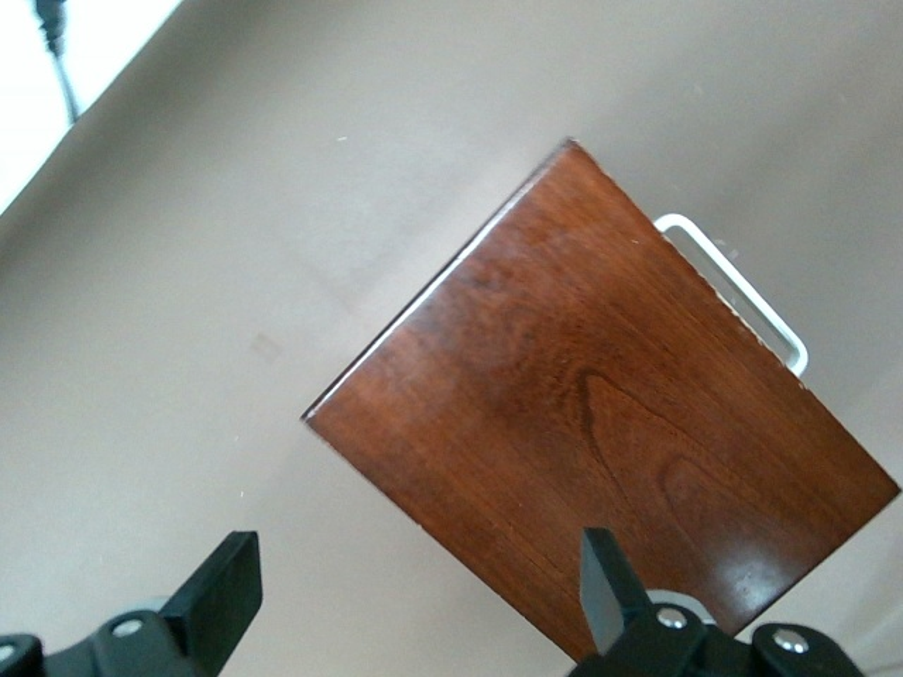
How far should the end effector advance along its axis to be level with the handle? 0.262 metres.
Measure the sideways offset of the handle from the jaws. Right 0.258 metres.
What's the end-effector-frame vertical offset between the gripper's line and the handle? Up 0.055 metres.
